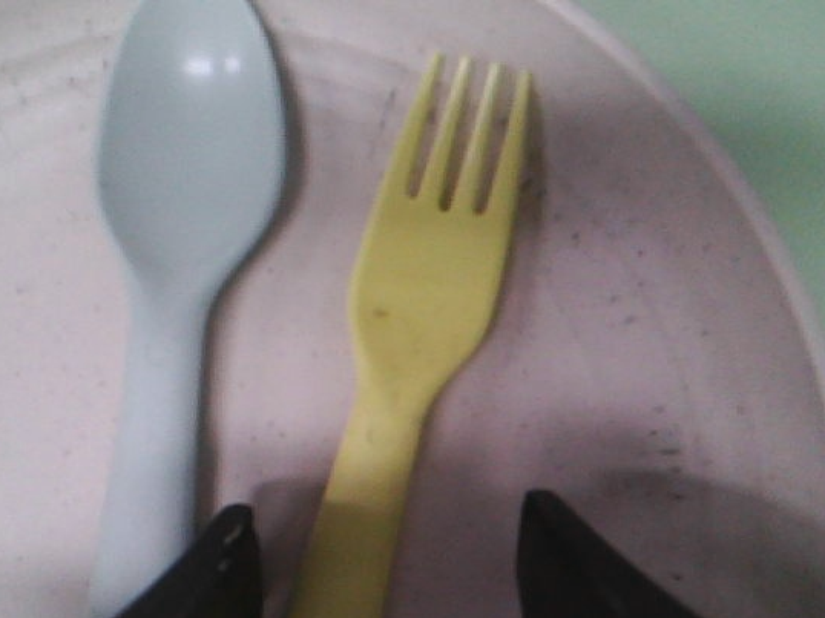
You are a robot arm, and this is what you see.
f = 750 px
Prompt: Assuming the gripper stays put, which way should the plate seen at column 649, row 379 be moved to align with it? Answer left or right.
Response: left

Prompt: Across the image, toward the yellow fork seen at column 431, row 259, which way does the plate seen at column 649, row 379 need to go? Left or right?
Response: left

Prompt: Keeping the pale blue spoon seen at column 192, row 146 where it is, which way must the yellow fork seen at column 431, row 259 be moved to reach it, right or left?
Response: left

